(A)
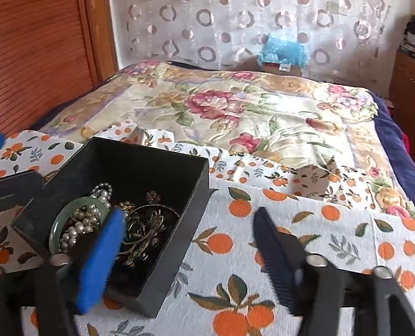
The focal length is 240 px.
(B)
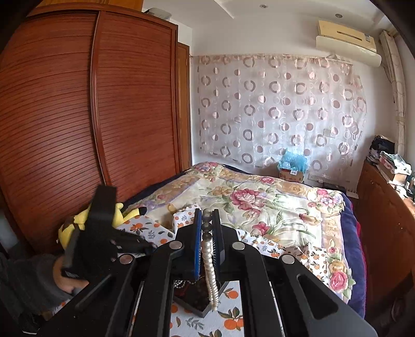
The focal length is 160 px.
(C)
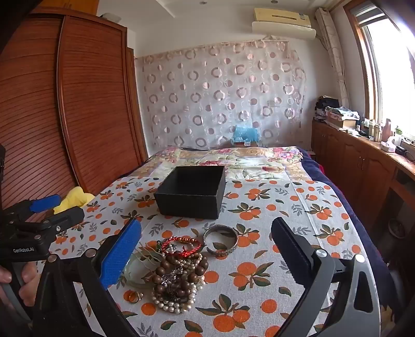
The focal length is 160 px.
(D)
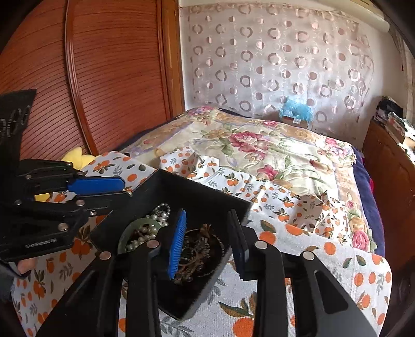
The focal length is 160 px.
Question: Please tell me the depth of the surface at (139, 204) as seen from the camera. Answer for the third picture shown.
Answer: approx. 0.373 meters

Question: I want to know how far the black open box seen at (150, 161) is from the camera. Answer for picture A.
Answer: approx. 0.221 meters

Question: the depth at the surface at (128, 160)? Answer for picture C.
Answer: approx. 1.288 meters

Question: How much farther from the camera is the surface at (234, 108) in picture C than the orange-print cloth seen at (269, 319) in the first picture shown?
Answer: 1.833 meters

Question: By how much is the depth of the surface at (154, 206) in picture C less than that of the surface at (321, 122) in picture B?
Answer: 1.069 meters

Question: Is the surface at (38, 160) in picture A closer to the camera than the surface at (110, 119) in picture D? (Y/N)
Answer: Y

